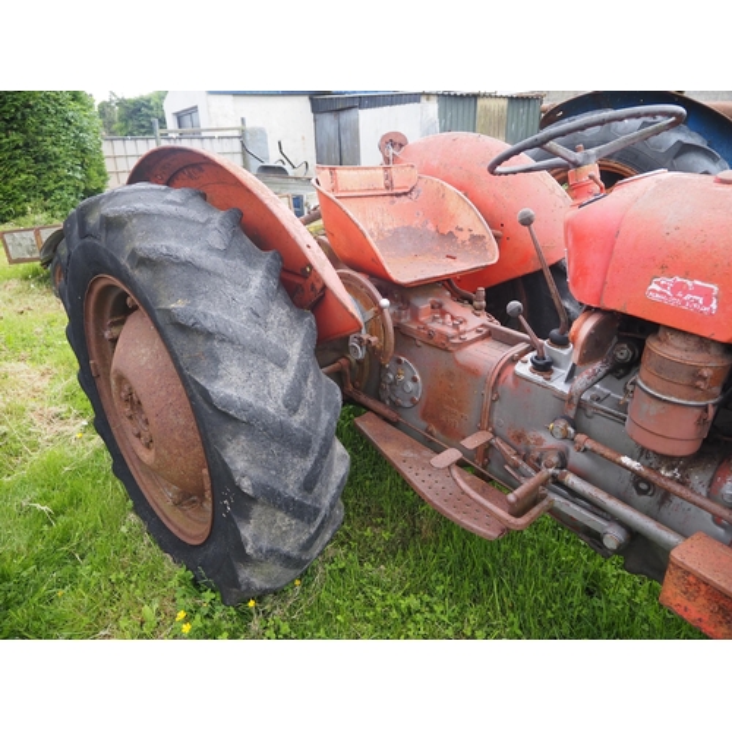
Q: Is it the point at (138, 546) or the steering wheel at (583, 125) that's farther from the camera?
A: the point at (138, 546)
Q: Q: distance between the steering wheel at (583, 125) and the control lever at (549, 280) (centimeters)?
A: 36 centimeters
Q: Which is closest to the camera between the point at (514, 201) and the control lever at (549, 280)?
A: the control lever at (549, 280)
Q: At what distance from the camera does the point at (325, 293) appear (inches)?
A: 72 inches
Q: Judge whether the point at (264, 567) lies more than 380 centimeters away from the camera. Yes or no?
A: no
